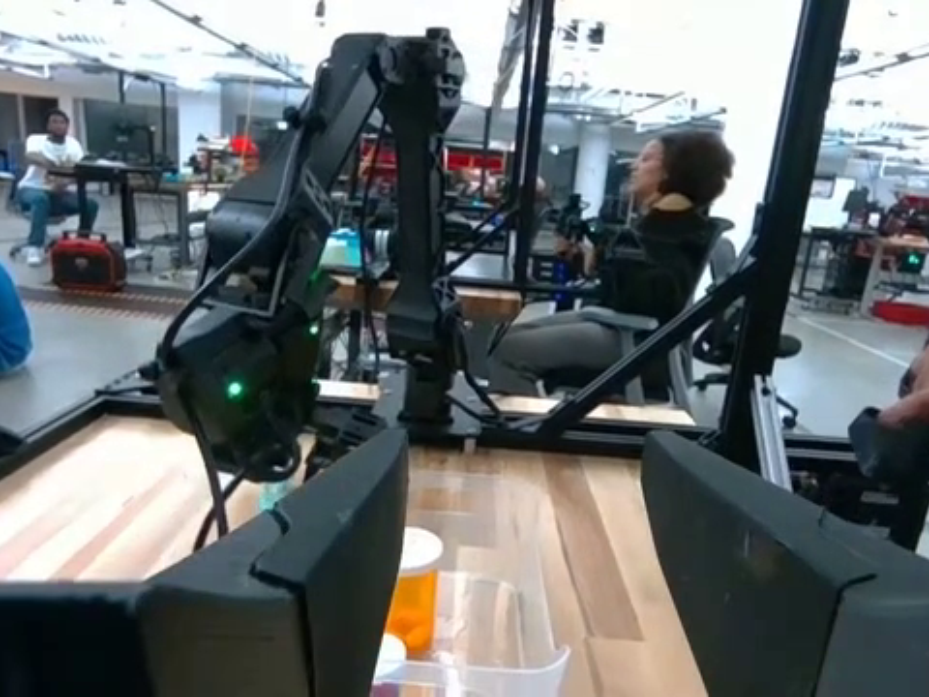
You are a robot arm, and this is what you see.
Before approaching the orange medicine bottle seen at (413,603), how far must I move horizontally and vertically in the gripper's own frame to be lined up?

The gripper should go 5.5 centimetres to the left and 23.5 centimetres down.

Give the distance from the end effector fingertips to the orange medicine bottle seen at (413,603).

Looks like 33.3 centimetres.

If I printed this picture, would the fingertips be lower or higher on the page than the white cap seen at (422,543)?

In the picture, the fingertips appear higher than the white cap seen at (422,543).

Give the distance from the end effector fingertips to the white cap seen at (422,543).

Looks like 31.5 centimetres.

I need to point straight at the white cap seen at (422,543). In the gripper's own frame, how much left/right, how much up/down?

To center the white cap seen at (422,543) on the tool axis, the gripper moves 4.8 centimetres to the left and 19.7 centimetres down.

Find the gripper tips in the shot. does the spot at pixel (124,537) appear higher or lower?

In the shot, the spot at pixel (124,537) appears lower than the gripper tips.

